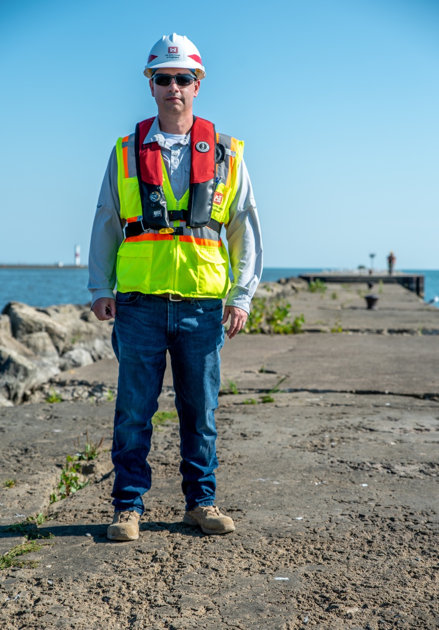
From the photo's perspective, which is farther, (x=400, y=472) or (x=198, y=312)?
(x=400, y=472)

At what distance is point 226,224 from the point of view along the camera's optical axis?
2.96 metres

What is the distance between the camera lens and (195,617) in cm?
197

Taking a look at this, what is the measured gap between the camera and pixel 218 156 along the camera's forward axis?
281 centimetres

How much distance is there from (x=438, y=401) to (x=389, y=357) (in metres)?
2.14

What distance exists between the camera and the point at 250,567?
2.31 meters

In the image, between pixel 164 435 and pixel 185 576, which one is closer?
pixel 185 576

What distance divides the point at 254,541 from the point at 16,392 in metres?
3.77

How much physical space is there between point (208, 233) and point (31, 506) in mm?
1555

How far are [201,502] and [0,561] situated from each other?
0.87 m

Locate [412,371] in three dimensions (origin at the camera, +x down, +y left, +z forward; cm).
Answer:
(59, -201, 633)

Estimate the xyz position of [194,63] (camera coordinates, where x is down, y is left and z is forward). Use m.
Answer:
(-1.14, 0.11, 2.76)

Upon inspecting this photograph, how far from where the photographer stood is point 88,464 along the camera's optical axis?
3.56 metres

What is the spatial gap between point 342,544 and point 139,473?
0.95 m

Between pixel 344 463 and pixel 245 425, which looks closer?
pixel 344 463

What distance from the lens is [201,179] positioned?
8.87 ft

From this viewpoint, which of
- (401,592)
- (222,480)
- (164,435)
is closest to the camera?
(401,592)

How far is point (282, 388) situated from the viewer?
224 inches

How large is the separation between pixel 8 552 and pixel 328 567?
1258 millimetres

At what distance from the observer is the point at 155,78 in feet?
9.00

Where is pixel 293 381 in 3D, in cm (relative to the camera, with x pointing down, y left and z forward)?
(65, -72, 593)

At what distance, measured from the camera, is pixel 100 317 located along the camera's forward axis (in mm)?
2828

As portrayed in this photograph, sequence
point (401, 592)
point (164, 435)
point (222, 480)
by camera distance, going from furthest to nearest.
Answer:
point (164, 435)
point (222, 480)
point (401, 592)
